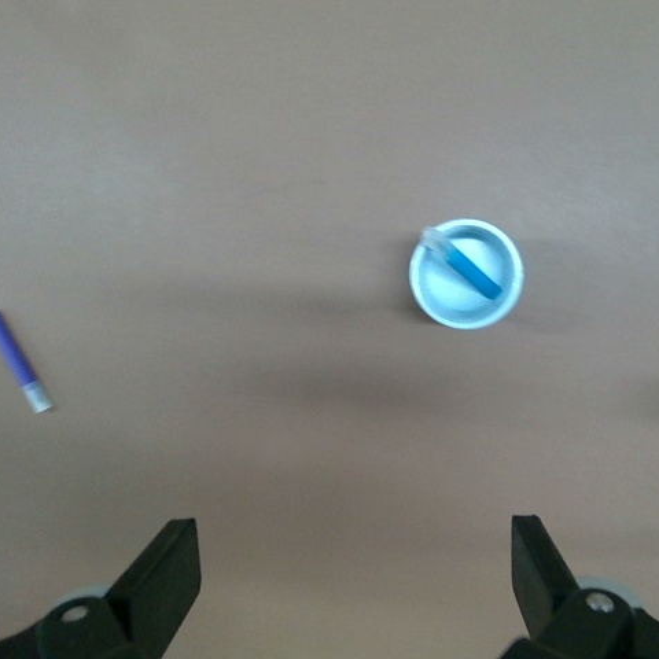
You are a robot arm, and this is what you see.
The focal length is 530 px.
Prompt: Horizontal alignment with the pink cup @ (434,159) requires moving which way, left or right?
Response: I'd need a view that shows the pink cup, and this one doesn't.

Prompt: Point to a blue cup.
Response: (422,282)

